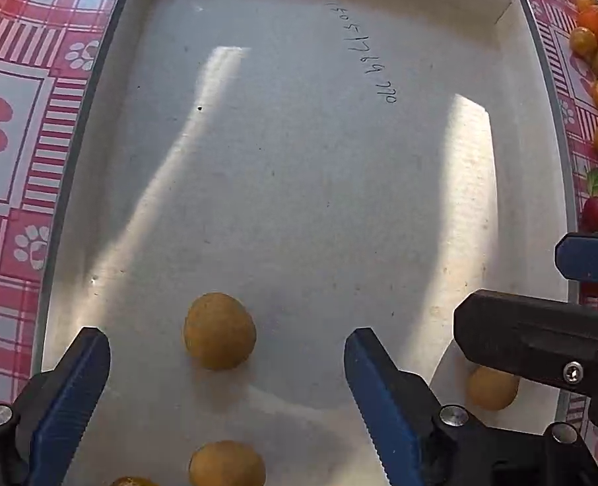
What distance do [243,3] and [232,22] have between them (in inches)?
0.56

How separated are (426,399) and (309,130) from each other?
12.2 centimetres

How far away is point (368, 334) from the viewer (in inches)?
4.52

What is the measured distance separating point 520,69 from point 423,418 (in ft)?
0.660

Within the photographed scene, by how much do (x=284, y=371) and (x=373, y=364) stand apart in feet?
0.198

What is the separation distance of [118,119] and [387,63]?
0.430 feet

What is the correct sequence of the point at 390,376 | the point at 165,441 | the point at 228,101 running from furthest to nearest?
the point at 228,101 > the point at 165,441 > the point at 390,376

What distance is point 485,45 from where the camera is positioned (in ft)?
0.674

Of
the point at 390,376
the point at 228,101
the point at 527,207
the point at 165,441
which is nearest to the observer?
the point at 390,376

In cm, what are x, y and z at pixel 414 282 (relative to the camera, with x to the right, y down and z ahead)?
(5.0, 1.7, 16.9)

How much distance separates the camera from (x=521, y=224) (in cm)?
18.9

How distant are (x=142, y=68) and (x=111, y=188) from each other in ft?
0.192

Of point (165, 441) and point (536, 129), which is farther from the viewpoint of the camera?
point (536, 129)

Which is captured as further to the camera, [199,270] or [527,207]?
[527,207]

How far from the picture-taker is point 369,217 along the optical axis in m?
0.170

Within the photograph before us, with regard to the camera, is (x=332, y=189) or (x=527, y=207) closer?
(x=332, y=189)

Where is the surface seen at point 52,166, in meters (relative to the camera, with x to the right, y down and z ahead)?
(-0.104, -0.032, 0.148)

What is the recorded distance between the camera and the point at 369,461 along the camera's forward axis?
154mm

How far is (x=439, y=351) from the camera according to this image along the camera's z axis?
16.7cm

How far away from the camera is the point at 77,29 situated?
0.525 feet

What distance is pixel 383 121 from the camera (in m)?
0.179

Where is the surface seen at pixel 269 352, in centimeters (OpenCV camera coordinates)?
(-1.0, 4.2, 15.3)

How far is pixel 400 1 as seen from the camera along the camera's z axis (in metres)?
0.196
